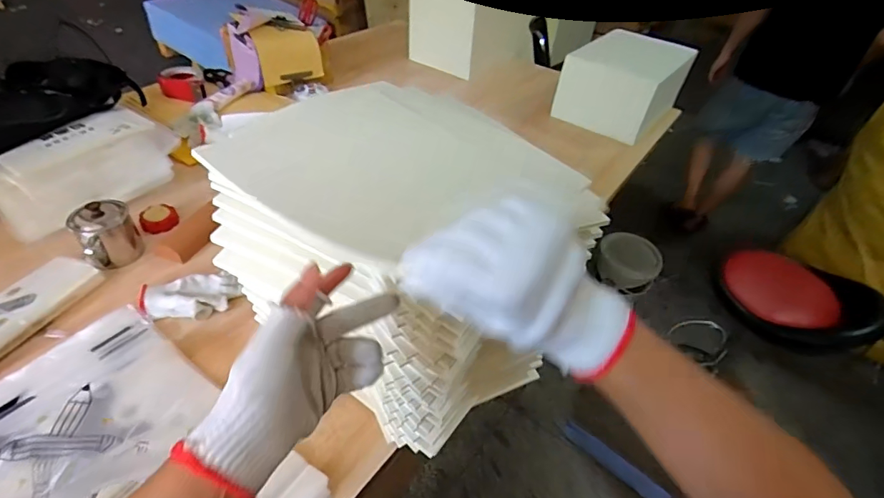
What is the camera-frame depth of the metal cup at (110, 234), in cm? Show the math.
Opposite edges: (89, 202), (121, 267)
Actual size parallel to the image plane ~ 12.7 cm
Size in the image = sqrt((121 - 89)**2 + (267 - 202)**2) = 72 px
Focal length ~ 450 px
Distance from the camera = focal length * actual size / size in the image = 450 * 12.7 / 72 = 79.4 cm
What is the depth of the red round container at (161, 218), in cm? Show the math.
Opposite edges: (139, 218), (179, 218)
Actual size parallel to the image plane ~ 8.1 cm
Size in the image = 179 - 139 = 40 px
Distance from the camera = focal length * actual size / size in the image = 450 * 8.1 / 40 = 91.1 cm
